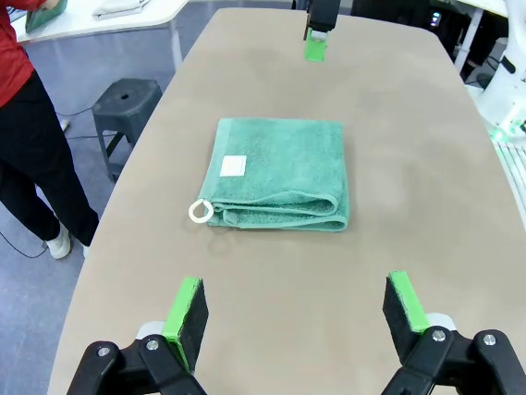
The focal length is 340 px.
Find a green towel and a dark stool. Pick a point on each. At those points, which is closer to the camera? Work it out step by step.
Green towel: at (292, 184), depth ≈ 41.5 cm
Dark stool: at (124, 108), depth ≈ 121.8 cm
Depths: 41.5 < 121.8
Closer: green towel
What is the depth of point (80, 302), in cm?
31.7
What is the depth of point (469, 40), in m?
1.692
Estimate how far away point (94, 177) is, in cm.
154.4
